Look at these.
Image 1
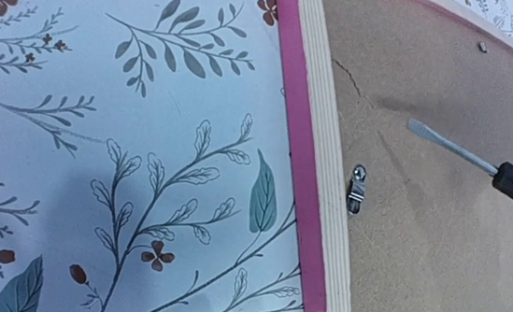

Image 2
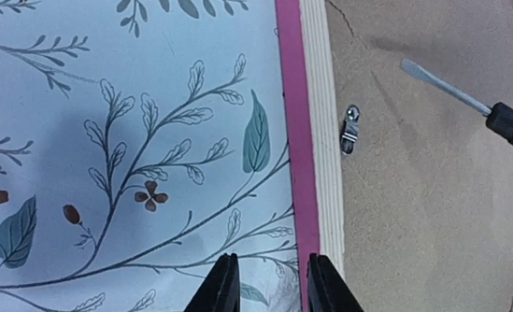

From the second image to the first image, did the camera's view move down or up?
up
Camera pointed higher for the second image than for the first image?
no
